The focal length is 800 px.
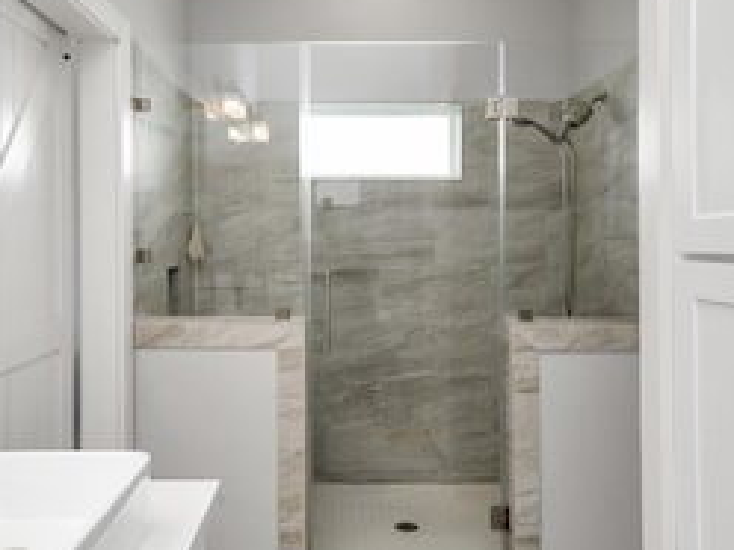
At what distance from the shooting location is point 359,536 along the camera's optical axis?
124 inches

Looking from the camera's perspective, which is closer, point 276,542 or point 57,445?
point 57,445

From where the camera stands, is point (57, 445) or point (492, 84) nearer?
point (57, 445)

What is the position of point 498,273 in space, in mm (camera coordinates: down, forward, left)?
(-9, 3075, -487)

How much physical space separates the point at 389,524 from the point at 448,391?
1.91ft

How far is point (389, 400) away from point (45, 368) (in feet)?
4.33

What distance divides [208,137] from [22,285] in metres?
1.14

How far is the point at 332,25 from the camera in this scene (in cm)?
378

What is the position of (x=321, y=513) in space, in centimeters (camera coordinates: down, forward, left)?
(92, 311, 19)

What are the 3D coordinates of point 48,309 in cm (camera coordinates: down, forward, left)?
(10, 237, 97)

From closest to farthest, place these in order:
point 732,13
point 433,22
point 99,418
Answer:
point 732,13
point 99,418
point 433,22

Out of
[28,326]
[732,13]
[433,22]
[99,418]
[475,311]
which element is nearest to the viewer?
[732,13]

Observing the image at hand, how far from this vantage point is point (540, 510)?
9.58ft

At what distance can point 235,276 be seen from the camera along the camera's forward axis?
9.95 feet

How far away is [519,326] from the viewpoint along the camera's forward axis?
2.93m

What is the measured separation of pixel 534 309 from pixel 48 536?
7.00 feet

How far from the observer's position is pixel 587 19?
362 cm

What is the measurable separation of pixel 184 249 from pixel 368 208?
0.72 m

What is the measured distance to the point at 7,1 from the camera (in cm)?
199

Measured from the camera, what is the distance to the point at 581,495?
9.62 feet

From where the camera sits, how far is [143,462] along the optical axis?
1317 millimetres

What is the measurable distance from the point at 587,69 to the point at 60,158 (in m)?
2.01

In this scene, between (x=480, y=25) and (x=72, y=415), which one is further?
(x=480, y=25)
